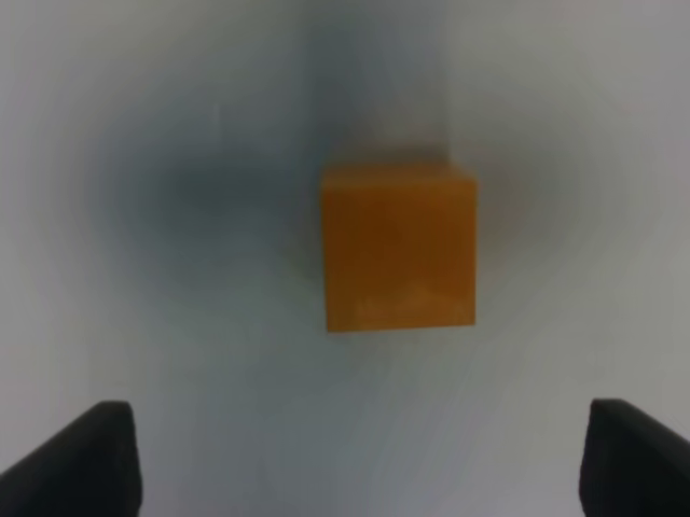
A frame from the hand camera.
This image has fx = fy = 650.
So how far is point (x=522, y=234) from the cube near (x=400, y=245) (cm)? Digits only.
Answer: 6.5
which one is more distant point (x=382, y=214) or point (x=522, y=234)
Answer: point (x=522, y=234)
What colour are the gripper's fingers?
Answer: The gripper's fingers are black.
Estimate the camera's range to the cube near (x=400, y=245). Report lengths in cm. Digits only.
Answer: 18.5
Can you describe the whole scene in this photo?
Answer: A single block with a square face rests on a plain, pale grey surface, with soft, darker shadows around it. Two dark gripper fingers poke in at the bottom left and bottom right corners. The picture looks slightly blurry.
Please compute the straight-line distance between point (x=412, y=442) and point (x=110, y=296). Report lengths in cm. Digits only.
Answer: 12.3
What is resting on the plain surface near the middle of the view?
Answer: an orange cube
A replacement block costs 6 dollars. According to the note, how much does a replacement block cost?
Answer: A replacement block costs 6 dollars.
